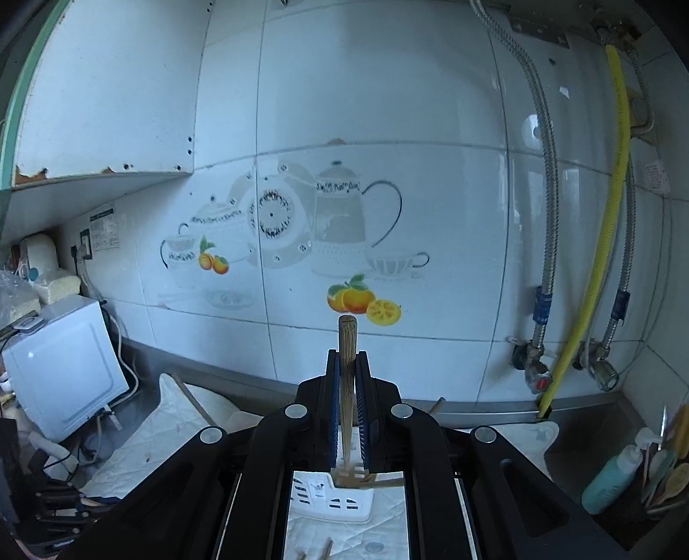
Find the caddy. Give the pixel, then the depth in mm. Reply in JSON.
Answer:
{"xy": [335, 499], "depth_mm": 249}

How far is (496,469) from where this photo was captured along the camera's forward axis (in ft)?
0.16

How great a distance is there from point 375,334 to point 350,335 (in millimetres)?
259

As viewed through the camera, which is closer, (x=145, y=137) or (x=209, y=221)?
(x=145, y=137)

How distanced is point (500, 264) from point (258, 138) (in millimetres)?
362

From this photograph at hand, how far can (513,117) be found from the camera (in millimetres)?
247

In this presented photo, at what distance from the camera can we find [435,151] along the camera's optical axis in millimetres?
287

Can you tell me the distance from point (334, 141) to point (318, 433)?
1.070 feet

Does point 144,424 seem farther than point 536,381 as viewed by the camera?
Yes

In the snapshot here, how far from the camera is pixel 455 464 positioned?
62 mm

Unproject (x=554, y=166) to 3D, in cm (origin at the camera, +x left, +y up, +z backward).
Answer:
(-22.6, 12.6, -21.1)

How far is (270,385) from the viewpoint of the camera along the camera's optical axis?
1.406 feet

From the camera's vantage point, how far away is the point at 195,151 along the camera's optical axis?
360 mm

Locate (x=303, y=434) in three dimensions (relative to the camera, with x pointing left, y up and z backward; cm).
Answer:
(1.2, -4.6, -7.2)

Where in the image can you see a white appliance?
(65,366)

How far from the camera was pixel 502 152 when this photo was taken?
265 mm

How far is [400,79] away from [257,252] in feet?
1.01

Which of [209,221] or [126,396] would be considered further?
[126,396]

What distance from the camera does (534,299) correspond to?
0.981 ft

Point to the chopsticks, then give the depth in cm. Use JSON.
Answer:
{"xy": [346, 339], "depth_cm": 11.7}
